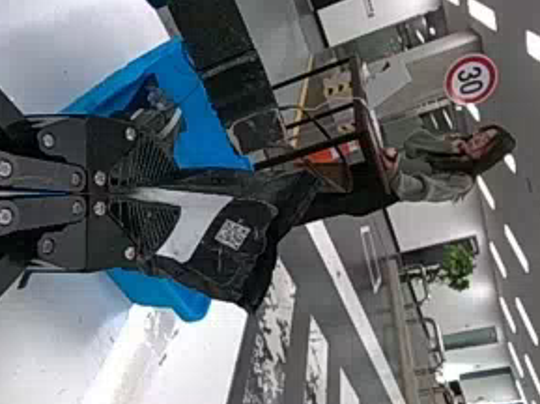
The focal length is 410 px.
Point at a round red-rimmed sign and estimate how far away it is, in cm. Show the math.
Position in the image: (473, 75)
Endpoints: (445, 79), (497, 79)
Size in the image = 497 - 445 = 52 px
Real size ≈ 43.5 cm
Depth = focal length * real size / size in the image = 410 * 43.5 / 52 = 343.0 cm
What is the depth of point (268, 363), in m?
2.335
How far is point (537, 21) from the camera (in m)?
3.855
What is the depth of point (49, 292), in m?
0.342
